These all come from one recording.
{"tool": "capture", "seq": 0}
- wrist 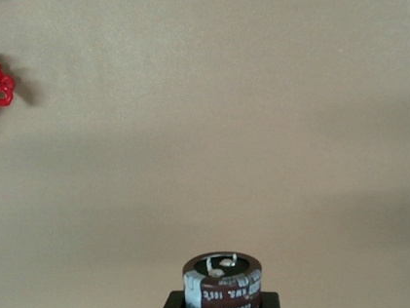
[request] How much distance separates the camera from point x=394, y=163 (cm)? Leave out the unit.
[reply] 28.3
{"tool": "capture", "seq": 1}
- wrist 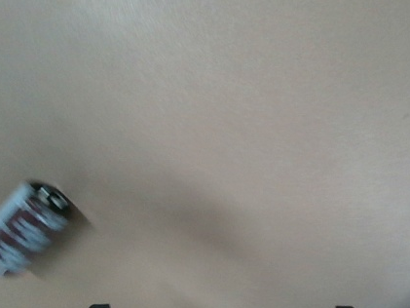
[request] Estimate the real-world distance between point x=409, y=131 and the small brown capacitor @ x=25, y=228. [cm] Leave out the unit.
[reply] 21.7
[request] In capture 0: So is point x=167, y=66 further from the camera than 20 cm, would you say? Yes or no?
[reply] yes
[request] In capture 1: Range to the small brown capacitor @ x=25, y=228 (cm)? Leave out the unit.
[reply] 20.2
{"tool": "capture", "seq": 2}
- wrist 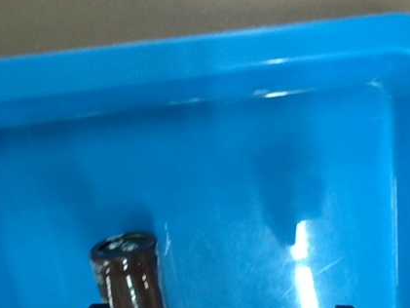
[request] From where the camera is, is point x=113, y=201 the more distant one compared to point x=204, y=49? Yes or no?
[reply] yes
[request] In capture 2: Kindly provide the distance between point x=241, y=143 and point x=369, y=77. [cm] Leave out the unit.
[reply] 6.5
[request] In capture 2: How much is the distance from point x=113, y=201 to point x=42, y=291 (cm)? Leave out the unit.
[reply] 6.0
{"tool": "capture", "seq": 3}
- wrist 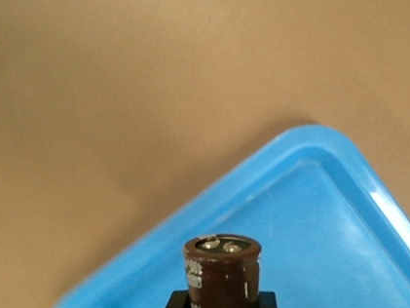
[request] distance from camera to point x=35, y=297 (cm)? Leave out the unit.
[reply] 31.6
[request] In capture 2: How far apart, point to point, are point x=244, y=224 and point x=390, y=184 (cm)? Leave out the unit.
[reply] 7.5
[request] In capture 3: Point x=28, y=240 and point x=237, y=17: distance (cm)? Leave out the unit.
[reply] 23.9
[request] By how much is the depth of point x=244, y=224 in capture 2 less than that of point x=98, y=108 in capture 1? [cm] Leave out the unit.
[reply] 4.0
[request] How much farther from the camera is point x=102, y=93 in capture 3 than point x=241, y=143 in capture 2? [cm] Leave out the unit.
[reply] 12.6
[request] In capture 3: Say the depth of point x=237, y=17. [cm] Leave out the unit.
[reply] 28.3
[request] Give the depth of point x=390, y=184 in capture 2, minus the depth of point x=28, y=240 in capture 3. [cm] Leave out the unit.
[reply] -13.9
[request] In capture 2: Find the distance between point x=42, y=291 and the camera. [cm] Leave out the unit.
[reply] 19.1
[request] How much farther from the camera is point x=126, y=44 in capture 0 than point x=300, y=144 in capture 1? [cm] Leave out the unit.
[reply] 9.7
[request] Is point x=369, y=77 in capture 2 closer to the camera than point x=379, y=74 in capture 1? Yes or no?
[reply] yes
